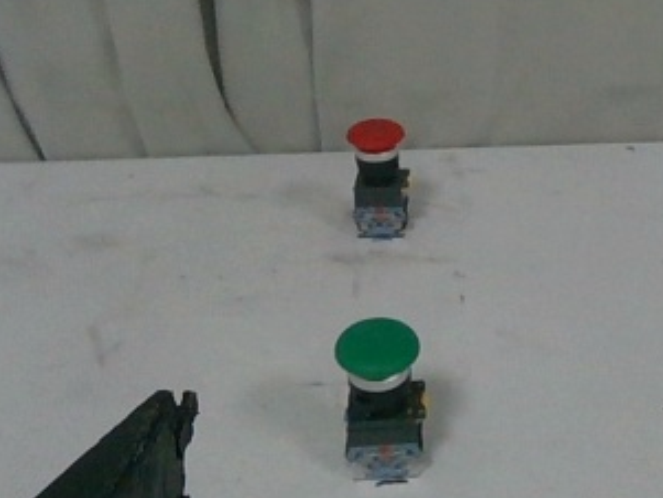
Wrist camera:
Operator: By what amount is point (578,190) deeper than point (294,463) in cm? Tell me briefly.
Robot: My estimate is 18.6 cm.
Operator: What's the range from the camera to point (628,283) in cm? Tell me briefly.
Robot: 53.9 cm from the camera.
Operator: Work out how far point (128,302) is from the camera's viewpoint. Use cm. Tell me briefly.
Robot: 57.4 cm from the camera.
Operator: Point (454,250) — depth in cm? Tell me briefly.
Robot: Approximately 58.6 cm.
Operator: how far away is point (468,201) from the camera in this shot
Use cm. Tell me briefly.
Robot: Depth: 63.4 cm.
